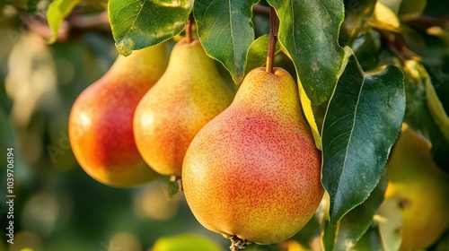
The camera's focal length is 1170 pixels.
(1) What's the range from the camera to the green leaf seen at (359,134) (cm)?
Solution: 60.3 centimetres
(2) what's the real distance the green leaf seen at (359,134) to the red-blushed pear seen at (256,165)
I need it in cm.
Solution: 6.2 centimetres
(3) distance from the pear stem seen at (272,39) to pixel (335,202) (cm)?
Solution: 9.3 centimetres
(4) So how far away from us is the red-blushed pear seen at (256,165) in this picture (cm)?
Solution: 57.6 centimetres
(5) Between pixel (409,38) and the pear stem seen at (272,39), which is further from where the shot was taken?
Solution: pixel (409,38)
